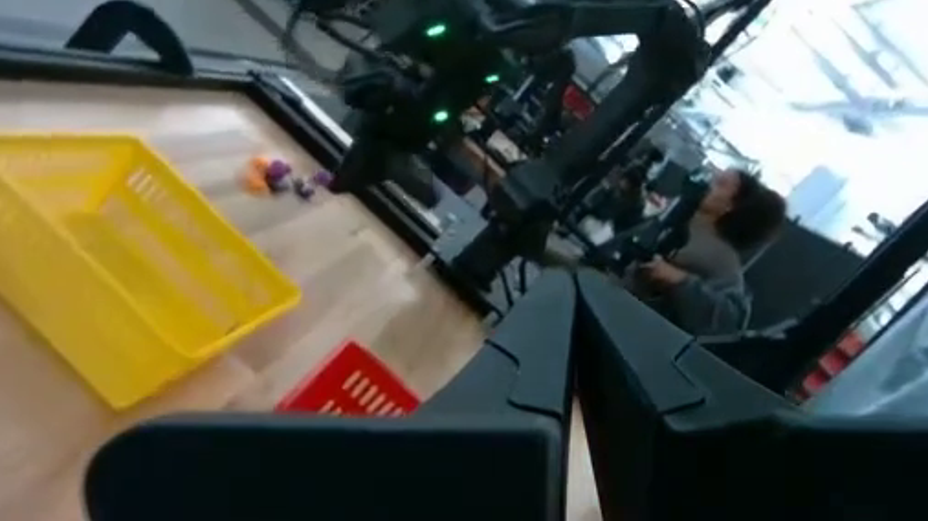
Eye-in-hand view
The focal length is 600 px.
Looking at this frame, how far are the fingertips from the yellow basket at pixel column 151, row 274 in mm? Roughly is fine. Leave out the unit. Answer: 356
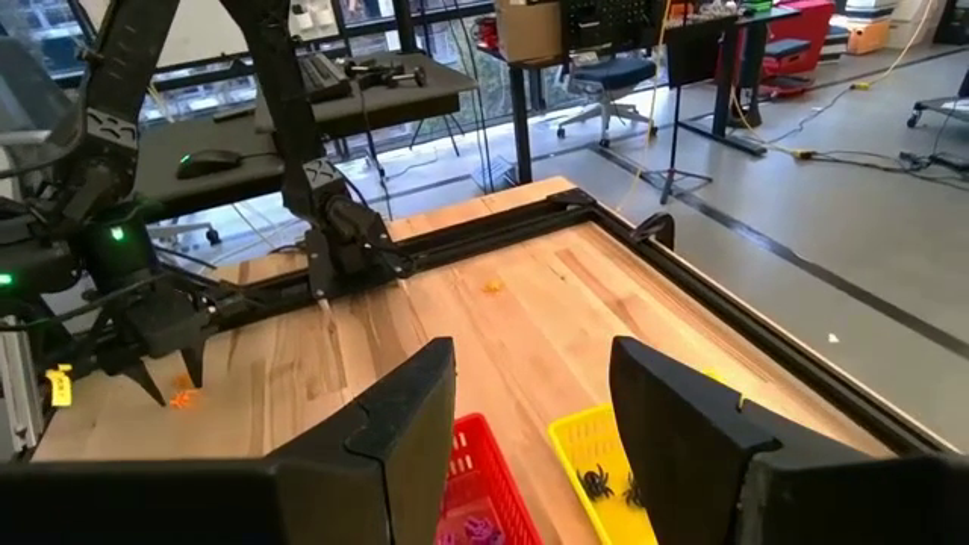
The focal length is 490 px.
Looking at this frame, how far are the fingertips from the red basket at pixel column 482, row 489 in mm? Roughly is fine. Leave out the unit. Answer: 336
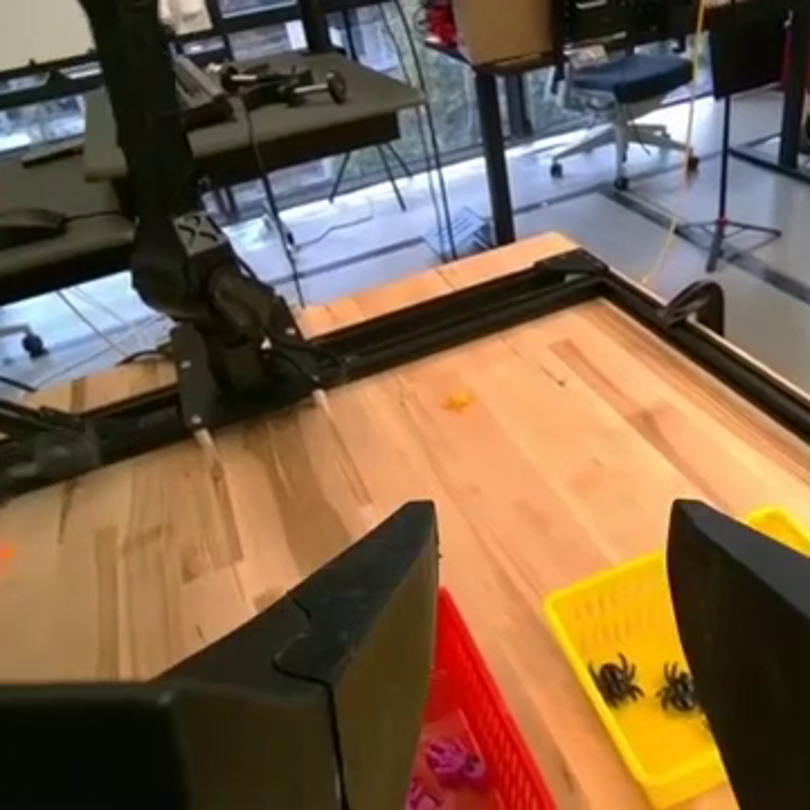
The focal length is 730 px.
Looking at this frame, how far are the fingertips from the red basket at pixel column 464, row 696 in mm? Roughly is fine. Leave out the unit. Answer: 315
